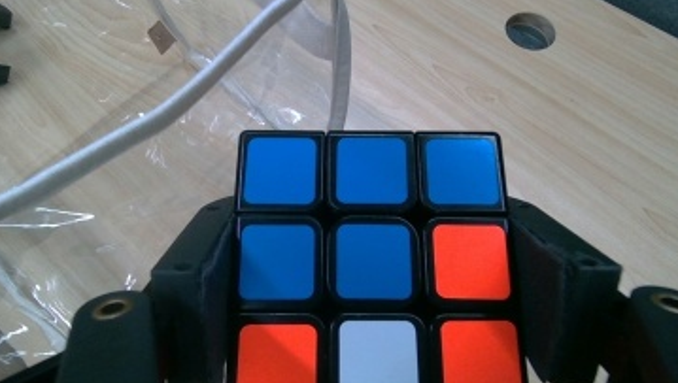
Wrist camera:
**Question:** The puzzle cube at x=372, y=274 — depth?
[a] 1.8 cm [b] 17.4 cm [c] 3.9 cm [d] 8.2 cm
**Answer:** d

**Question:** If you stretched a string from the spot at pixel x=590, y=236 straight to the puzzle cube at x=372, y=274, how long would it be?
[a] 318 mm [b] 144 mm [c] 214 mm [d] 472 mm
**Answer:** a

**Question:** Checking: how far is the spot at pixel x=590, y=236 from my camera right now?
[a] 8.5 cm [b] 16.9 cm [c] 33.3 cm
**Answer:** c

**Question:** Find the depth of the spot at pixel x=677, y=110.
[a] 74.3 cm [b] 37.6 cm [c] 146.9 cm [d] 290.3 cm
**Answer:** b

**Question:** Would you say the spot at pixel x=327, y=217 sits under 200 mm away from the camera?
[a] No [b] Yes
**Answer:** b

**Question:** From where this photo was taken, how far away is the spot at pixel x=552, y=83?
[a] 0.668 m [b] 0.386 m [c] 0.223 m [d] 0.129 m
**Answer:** b

